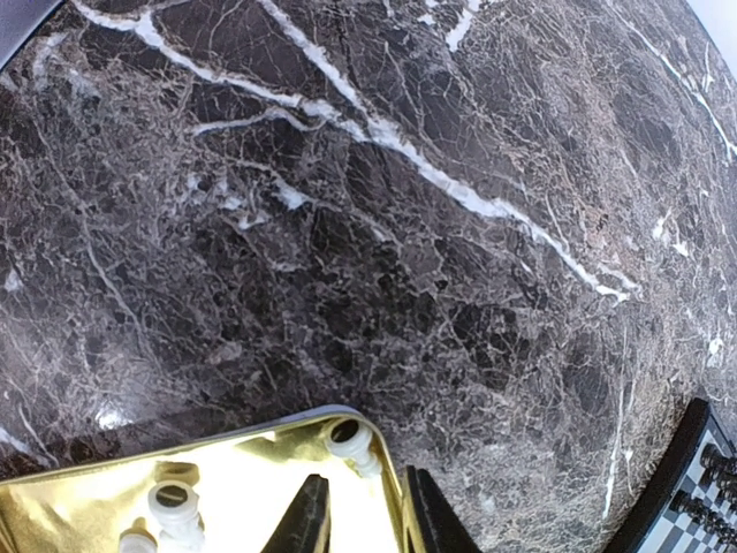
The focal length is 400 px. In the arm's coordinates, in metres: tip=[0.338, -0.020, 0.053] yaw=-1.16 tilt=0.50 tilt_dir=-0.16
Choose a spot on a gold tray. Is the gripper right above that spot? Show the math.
Gold tray: pixel (247, 472)
Going straight down, the gripper lands at: (345, 450)
Gap right in the picture ≈ -0.032 m
Gap up in the picture ≈ -0.011 m
Picture right, in the arm's axes = (cos(yaw), sin(yaw)) = (cos(-1.16), sin(-1.16)) = (0.399, -0.917)
Picture up, in the arm's axes = (-sin(yaw), cos(yaw)) = (0.917, 0.399)
Move = gap right * picture right + gap up * picture up = -0.032 * (0.399, -0.917) + (-0.011) * (0.917, 0.399) = (-0.023, 0.025) m
Goal = tip + move = (0.338, -0.020) + (-0.023, 0.025) = (0.315, 0.005) m
Length of the move = sqrt((-0.023)^2 + 0.025^2) = 0.034 m
Lined up (within 0.02 m)? 0.034 >= 0.02, so no
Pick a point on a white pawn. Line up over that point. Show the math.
White pawn: pixel (349, 438)
Going straight down, the gripper lands at: (345, 450)
Gap right in the picture ≈ 0.002 m
Gap up in the picture ≈ 0.004 m
Picture right, in the arm's axes = (cos(yaw), sin(yaw)) = (cos(-1.16), sin(-1.16)) = (0.399, -0.917)
Picture up, in the arm's axes = (-sin(yaw), cos(yaw)) = (0.917, 0.399)
Move = gap right * picture right + gap up * picture up = 0.002 * (0.399, -0.917) + 0.004 * (0.917, 0.399) = (0.004, 0.000) m
Goal = tip + move = (0.338, -0.020) + (0.004, 0.000) = (0.342, -0.020) m
Length of the move = sqrt(0.004^2 + 0.000^2) = 0.004 m
Lined up before moving (within 0.02 m)? 0.004 < 0.02, so yes
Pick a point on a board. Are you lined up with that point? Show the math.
Board: pixel (656, 527)
Going straight down, the gripper lands at: (345, 450)
Gap right in the picture ≈ 0.200 m
Gap up in the picture ≈ -0.110 m
Picture right, in the arm's axes = (cos(yaw), sin(yaw)) = (cos(-1.16), sin(-1.16)) = (0.399, -0.917)
Picture up, in the arm's axes = (-sin(yaw), cos(yaw)) = (0.917, 0.399)
Move = gap right * picture right + gap up * picture up = 0.200 * (0.399, -0.917) + (-0.110) * (0.917, 0.399) = (-0.021, -0.227) m
Goal = tip + move = (0.338, -0.020) + (-0.021, -0.227) = (0.317, -0.247) m
Length of the move = sqrt((-0.021)^2 + (-0.227)^2) = 0.228 m
Lined up (within 0.02 m)? 0.228 >= 0.02, so no
